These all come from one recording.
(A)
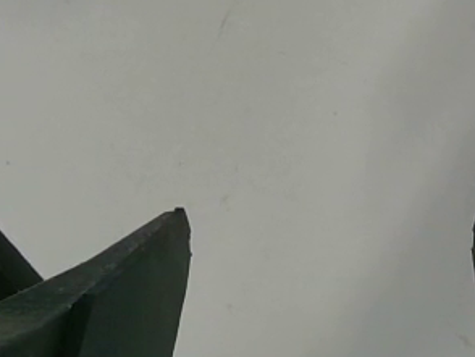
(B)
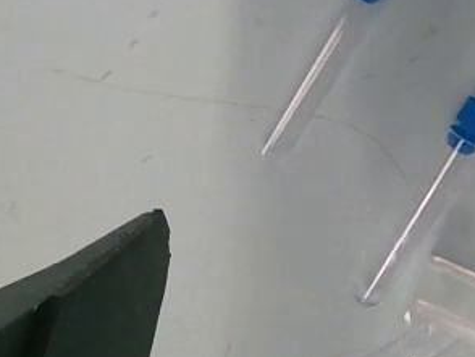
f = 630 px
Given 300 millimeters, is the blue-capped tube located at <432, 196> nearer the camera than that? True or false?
true
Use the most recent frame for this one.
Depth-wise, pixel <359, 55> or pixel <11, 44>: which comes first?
Of pixel <359, 55> and pixel <11, 44>, the one in front from the camera's view is pixel <359, 55>.
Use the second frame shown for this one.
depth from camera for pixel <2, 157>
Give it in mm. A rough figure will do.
Pixel <2, 157> has a depth from the camera of 302 millimeters.
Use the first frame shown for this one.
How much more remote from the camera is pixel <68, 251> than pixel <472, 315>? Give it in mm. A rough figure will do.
From the camera, pixel <68, 251> is more distant than pixel <472, 315> by 151 millimeters.
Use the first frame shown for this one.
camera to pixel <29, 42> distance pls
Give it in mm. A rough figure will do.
Pixel <29, 42> has a depth from the camera of 486 millimeters.
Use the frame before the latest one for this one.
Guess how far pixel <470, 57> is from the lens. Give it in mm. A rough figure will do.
Pixel <470, 57> lies at roughly 311 millimeters from the camera.
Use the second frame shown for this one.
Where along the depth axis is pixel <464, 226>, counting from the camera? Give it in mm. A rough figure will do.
The image puts pixel <464, 226> at a depth of 214 millimeters.
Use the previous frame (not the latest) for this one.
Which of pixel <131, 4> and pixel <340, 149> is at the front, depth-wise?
Of pixel <131, 4> and pixel <340, 149>, the one in front from the camera's view is pixel <340, 149>.
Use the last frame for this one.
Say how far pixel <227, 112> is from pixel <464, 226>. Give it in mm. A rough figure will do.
Taking depth into account, pixel <227, 112> and pixel <464, 226> are 98 millimeters apart.
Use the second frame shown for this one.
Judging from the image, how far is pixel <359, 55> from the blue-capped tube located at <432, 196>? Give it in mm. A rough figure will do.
distance from pixel <359, 55> to the blue-capped tube located at <432, 196> is roughly 56 millimeters
